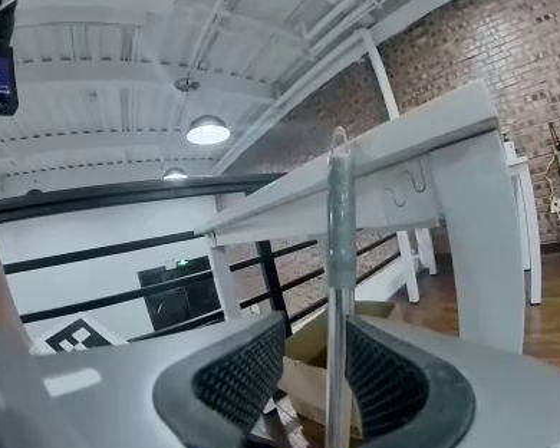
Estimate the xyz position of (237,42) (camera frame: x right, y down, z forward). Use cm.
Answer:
(-58.1, -212.9, 212.2)

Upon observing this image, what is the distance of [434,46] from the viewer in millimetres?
1234

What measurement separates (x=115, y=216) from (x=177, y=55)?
3.92m

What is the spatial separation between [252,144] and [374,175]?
4.18m

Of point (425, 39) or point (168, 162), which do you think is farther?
point (168, 162)

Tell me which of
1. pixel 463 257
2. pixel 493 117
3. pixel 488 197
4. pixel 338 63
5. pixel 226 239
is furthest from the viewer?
pixel 338 63

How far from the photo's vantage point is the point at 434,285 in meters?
1.29

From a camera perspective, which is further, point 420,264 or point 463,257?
point 420,264

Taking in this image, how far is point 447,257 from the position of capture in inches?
61.54

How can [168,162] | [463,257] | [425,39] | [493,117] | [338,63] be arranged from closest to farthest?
1. [493,117]
2. [463,257]
3. [425,39]
4. [338,63]
5. [168,162]

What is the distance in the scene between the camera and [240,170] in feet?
15.14

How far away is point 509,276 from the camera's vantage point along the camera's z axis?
94mm

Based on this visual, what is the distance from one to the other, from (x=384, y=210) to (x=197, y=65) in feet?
10.53

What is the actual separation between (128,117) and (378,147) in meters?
4.31

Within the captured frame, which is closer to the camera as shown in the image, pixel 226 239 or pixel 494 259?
pixel 494 259

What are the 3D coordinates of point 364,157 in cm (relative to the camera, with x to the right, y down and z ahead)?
(6.4, -5.2, 15.3)

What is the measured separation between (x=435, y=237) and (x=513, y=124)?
1.15 meters

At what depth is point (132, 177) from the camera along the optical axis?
479.3cm

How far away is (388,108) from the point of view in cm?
163.0

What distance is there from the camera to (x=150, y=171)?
16.467ft

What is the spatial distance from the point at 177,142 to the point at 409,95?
450.1 centimetres

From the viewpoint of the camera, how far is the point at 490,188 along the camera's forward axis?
0.10 m

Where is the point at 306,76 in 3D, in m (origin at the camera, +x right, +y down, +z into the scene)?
(0.280, -1.844, 2.373)
